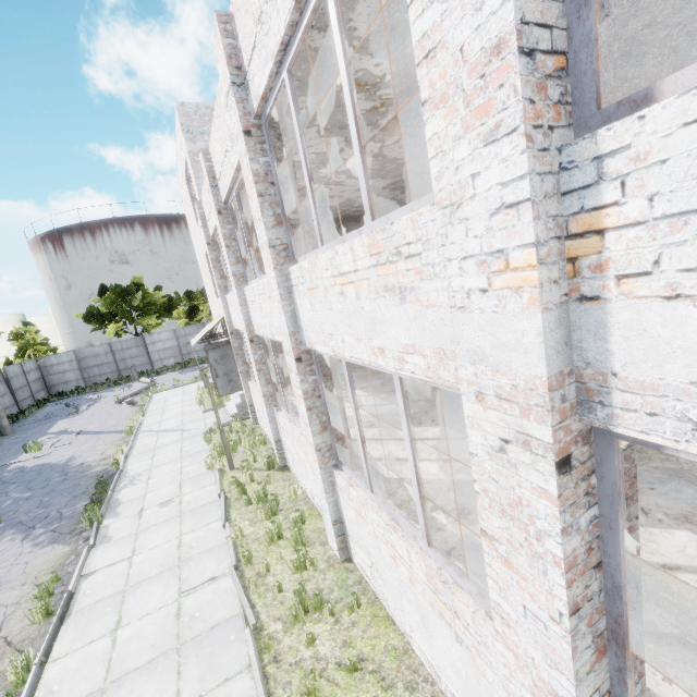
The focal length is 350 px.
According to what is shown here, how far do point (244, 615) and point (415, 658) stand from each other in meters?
2.87

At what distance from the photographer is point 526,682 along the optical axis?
2.37m

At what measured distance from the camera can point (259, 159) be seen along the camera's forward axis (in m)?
5.27

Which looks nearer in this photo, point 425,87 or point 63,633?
point 425,87

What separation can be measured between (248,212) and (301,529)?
986cm

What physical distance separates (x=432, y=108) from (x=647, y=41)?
23.4 ft

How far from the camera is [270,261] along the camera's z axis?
18.2 feet

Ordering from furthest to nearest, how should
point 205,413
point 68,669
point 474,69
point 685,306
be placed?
point 205,413 → point 68,669 → point 474,69 → point 685,306

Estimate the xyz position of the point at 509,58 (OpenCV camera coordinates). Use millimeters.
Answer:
(656, -1185, 1423)

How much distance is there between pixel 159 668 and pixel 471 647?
4.79 metres

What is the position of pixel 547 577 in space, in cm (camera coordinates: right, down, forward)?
(112, 129, 196)

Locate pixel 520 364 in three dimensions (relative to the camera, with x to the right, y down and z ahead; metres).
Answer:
(0.86, 0.08, 1.76)

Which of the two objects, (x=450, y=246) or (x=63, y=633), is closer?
(x=450, y=246)

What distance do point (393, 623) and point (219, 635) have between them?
278 centimetres

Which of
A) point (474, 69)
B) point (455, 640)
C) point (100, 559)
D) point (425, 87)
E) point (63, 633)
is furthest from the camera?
point (100, 559)

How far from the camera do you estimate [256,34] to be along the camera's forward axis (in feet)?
13.9

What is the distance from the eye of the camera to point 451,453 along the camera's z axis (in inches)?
282

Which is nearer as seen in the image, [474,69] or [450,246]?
[474,69]

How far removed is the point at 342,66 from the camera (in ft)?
9.91

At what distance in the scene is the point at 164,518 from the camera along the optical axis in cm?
902

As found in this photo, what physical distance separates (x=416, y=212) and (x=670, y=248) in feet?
4.92

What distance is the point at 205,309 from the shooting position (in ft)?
146

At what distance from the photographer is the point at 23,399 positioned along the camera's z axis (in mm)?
27453
